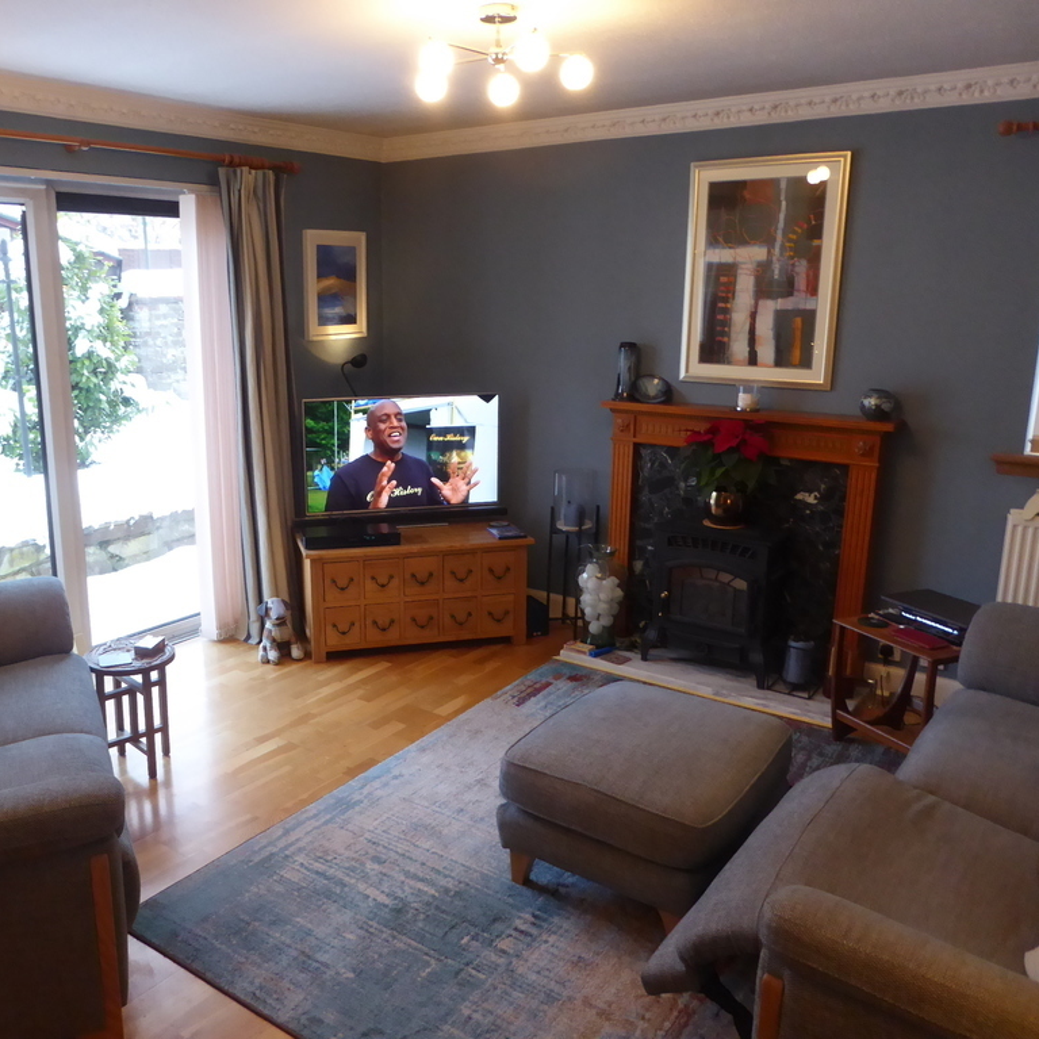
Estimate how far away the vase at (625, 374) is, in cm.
451.6
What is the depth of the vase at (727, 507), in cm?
422.6
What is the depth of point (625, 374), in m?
4.47
